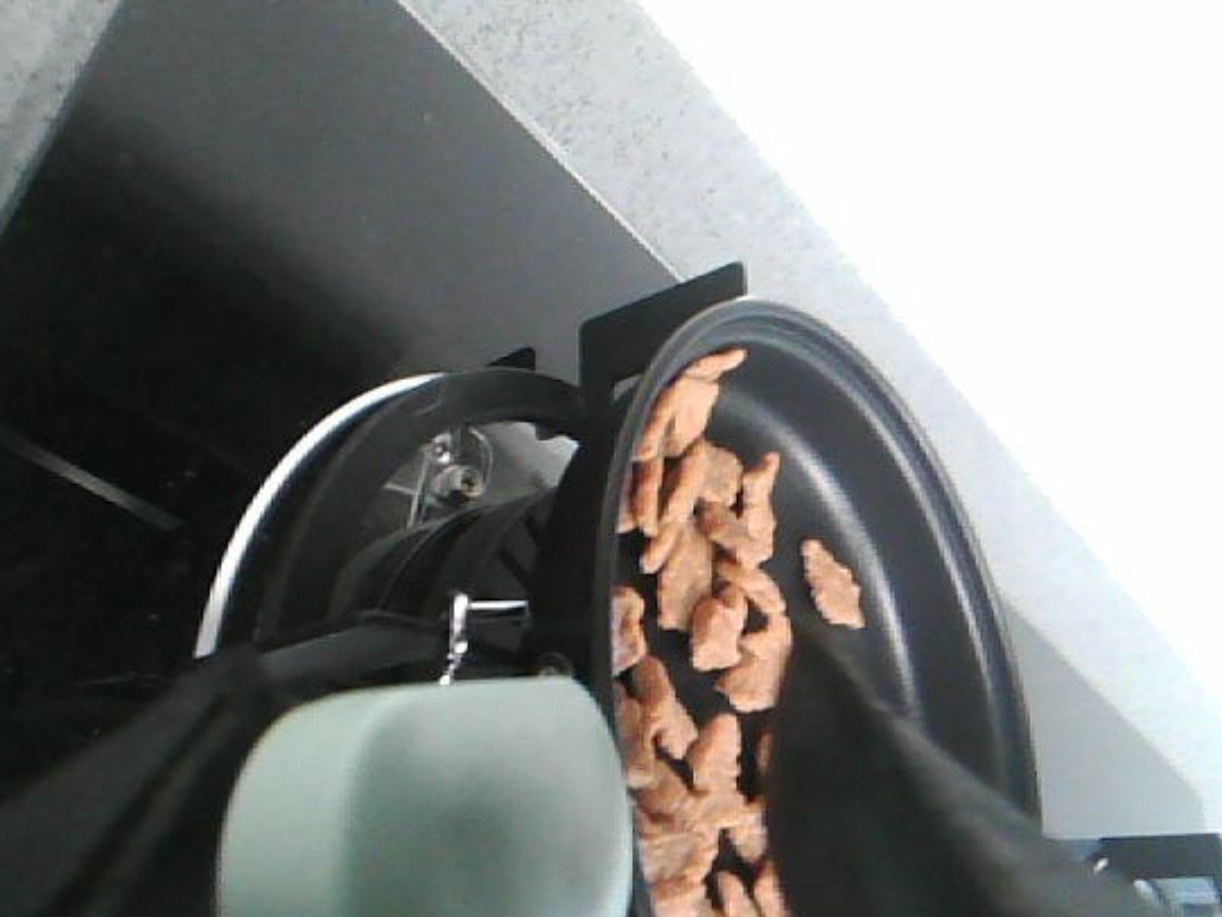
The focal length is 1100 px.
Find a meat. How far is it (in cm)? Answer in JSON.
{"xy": [832, 581], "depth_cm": 26.8}
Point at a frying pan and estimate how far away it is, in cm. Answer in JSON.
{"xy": [861, 486], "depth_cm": 27.3}
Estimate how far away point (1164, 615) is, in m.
0.72
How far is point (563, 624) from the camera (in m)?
0.17
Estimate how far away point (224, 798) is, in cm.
9.4
